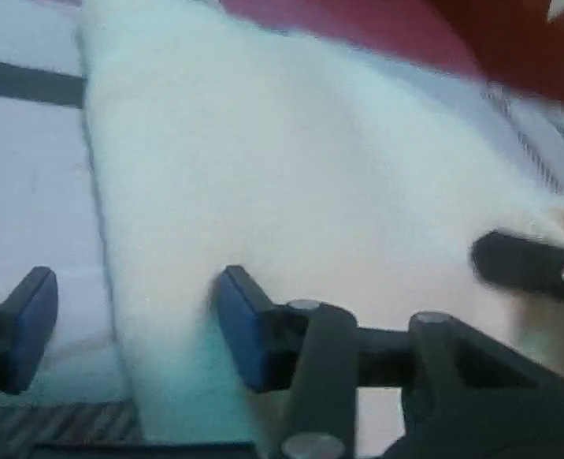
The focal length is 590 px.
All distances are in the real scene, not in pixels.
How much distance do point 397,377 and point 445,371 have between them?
1.7 centimetres

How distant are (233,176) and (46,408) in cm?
9.9

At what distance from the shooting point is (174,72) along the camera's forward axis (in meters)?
0.222

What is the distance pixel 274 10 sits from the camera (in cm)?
105.8

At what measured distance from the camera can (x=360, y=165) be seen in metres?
0.226

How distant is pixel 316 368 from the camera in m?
0.090

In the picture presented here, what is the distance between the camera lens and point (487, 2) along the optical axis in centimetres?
133.3

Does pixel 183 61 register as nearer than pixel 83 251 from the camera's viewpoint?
No

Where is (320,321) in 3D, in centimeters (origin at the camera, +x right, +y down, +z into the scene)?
(0.8, 1.7, 11.1)

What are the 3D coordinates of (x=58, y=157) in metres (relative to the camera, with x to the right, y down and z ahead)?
(-0.083, -0.026, 0.207)

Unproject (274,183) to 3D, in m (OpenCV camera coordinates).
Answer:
(-0.003, -0.016, 0.206)

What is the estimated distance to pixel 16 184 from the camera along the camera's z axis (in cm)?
19.0

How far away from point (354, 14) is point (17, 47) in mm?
1096

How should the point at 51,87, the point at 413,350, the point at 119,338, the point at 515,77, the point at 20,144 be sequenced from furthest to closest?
the point at 515,77, the point at 51,87, the point at 20,144, the point at 119,338, the point at 413,350

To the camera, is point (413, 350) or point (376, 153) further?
point (376, 153)

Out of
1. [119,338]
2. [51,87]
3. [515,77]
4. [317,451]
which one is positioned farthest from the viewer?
[515,77]

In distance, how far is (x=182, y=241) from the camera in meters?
0.186

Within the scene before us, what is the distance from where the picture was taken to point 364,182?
8.71 inches

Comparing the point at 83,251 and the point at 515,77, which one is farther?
the point at 515,77

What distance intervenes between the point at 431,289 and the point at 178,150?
0.102m

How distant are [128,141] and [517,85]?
1.280m

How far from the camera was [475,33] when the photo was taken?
137.0 centimetres

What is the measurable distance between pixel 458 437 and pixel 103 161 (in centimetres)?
17.1
